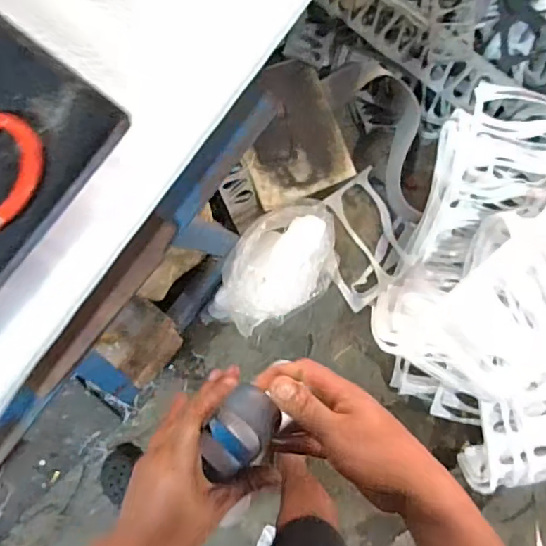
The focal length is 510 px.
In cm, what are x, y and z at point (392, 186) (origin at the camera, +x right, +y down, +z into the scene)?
(28.2, -20.4, 121.1)

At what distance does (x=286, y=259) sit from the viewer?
109.4 cm

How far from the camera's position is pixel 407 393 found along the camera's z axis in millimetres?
1226

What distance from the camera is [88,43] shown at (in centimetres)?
41.7

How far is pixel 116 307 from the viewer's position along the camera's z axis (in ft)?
1.507

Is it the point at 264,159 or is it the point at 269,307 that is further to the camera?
the point at 264,159

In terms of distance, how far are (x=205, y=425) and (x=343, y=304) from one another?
0.834m

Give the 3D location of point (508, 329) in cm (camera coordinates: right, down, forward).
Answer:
(54.2, 13.1, 118.0)

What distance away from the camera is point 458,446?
4.034ft

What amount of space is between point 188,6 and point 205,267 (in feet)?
2.399

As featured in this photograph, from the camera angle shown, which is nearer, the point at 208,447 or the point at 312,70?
the point at 208,447

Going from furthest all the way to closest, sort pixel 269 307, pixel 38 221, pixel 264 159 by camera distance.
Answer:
pixel 264 159 > pixel 269 307 > pixel 38 221

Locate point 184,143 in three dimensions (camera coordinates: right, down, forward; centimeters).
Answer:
(-7.4, -10.8, 42.8)

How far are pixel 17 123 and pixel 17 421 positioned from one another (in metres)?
0.256

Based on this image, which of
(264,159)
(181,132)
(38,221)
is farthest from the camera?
(264,159)

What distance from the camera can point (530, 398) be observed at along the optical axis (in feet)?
3.946

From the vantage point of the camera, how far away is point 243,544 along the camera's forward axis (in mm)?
1182

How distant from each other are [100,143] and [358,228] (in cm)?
97.4

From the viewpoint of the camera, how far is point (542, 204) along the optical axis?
116.8 centimetres

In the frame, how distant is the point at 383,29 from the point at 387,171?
318mm

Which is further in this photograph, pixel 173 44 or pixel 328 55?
pixel 328 55

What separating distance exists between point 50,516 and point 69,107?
1.125 metres

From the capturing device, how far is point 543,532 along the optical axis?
47.95 inches
